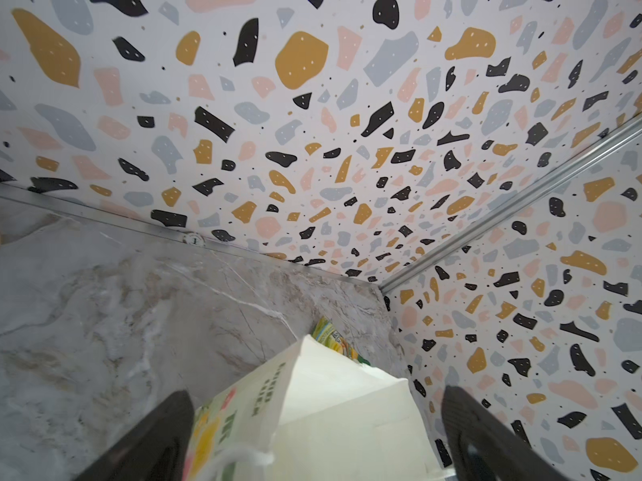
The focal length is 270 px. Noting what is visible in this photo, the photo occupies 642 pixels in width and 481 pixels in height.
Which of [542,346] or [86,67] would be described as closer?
[86,67]

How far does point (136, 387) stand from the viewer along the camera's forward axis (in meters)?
0.313

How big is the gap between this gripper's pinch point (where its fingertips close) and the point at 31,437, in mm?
329

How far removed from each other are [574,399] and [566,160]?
481mm

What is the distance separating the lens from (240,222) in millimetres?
510

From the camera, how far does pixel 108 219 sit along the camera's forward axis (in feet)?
1.315

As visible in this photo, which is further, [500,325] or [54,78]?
[500,325]

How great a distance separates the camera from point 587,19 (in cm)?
38.4

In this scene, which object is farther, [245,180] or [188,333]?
[245,180]

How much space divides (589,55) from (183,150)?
0.624 meters

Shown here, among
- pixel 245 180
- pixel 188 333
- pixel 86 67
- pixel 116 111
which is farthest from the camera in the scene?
pixel 245 180

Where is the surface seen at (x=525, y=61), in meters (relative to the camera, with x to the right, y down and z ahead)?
(0.302, -0.247, 0.409)

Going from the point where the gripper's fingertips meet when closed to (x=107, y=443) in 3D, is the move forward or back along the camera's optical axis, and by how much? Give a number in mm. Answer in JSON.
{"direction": "forward", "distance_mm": 179}

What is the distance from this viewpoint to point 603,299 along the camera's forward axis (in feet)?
1.817

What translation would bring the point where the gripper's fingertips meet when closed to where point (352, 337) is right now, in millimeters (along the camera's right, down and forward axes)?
(75, 164, 539)

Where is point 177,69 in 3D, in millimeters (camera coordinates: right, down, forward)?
(-156, -174, 298)

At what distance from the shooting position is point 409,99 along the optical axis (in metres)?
0.405

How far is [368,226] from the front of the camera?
630 mm

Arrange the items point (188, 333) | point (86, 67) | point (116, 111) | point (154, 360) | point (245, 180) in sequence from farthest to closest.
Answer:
point (245, 180) → point (188, 333) → point (154, 360) → point (116, 111) → point (86, 67)

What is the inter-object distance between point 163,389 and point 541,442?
74.4cm

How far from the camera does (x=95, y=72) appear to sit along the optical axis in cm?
28.1

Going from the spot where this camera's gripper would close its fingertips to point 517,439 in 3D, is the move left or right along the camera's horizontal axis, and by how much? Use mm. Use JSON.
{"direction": "right", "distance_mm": 52}

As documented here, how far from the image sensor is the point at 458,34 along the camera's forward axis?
1.157 ft

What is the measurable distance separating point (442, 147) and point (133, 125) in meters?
0.480

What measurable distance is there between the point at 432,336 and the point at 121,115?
0.808 m

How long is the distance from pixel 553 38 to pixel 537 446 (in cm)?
71.7

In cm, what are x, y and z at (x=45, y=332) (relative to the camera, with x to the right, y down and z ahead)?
(-29.8, 9.4, 28.6)
